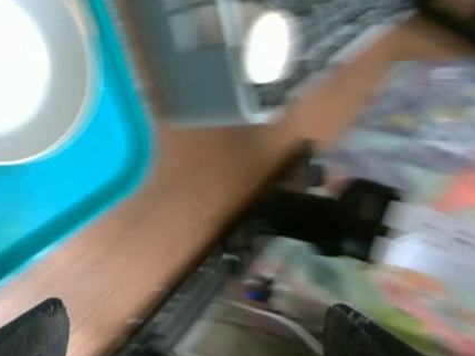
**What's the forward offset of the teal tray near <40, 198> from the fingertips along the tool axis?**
6.7 in

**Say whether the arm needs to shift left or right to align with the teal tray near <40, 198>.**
left

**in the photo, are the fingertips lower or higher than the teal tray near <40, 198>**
lower

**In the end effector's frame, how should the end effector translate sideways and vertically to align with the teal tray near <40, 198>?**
4.7 in to the left; 2.1 in down

